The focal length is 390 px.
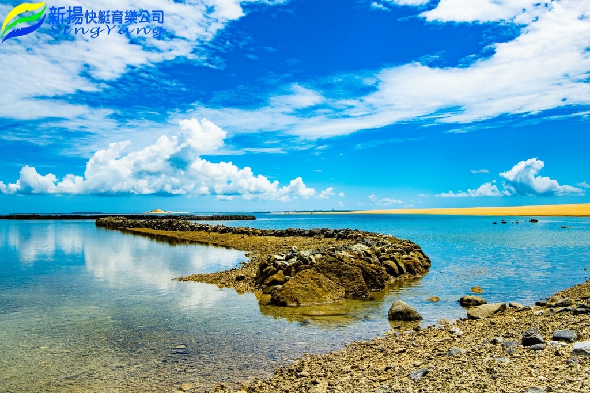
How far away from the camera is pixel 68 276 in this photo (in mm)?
19172

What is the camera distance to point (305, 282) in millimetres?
14172

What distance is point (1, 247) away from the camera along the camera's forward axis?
34.8 m

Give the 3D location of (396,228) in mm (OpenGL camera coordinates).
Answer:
(17068, -5446, -65500)

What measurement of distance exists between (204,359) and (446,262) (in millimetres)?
19019

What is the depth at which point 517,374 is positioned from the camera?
612 cm

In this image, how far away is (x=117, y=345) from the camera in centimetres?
917

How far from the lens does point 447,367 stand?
663cm

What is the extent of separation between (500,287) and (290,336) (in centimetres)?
1049

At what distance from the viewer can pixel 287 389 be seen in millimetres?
6691

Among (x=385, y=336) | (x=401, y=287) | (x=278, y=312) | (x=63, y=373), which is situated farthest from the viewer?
(x=401, y=287)

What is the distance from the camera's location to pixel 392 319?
36.9 feet

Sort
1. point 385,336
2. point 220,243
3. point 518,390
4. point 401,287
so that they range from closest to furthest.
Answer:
1. point 518,390
2. point 385,336
3. point 401,287
4. point 220,243

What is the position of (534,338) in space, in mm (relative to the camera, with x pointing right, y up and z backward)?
(4708, -2781, -7613)

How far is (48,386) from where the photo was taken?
709 cm

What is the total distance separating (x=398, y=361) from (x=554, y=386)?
8.53 feet

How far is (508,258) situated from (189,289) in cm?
2029

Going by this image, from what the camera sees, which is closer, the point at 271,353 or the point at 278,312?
the point at 271,353

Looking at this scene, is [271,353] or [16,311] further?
[16,311]

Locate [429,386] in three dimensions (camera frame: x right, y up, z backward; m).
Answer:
(2.06, -2.93, -5.95)

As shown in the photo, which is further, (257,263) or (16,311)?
(257,263)

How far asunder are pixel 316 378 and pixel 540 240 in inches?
1481

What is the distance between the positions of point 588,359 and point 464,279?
11.8 m
